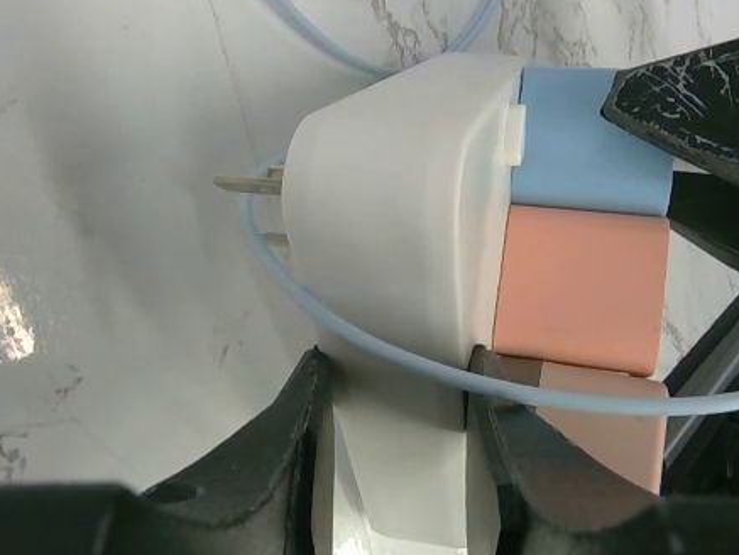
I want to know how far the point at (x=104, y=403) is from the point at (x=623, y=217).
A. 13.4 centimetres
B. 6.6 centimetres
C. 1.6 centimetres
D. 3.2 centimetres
A
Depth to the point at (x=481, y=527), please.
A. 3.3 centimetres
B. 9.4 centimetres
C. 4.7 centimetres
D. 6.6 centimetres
B
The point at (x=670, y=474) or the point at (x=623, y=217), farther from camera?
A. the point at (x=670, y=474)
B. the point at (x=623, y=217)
A
